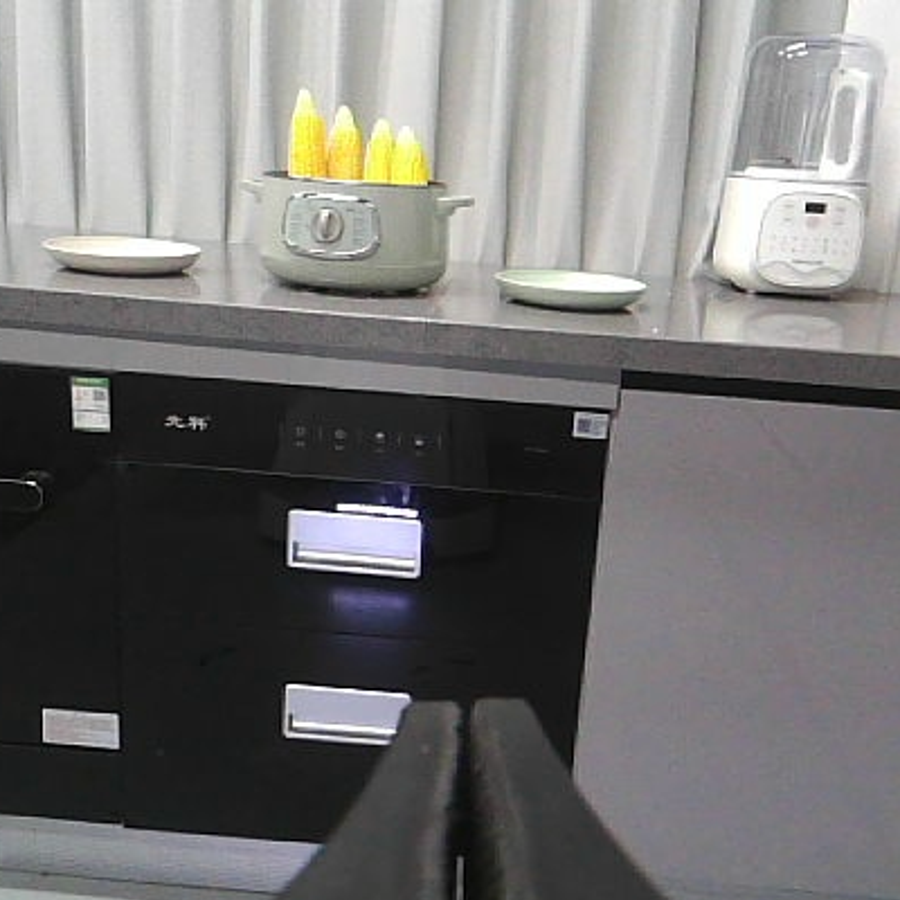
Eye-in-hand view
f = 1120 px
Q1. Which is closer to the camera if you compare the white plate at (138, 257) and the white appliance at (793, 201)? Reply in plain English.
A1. The white plate is nearer the lens.

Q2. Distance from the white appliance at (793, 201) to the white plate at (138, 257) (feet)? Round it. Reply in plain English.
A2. Straight line: 3 ft.

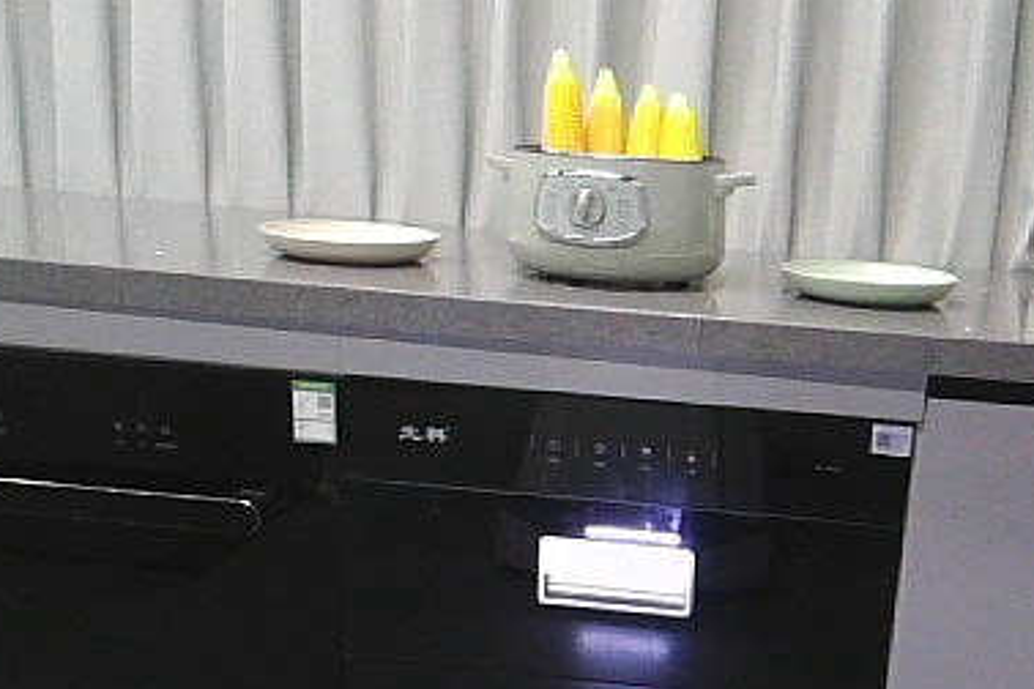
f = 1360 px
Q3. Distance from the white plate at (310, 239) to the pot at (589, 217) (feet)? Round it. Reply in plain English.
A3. Straight line: 1 ft.

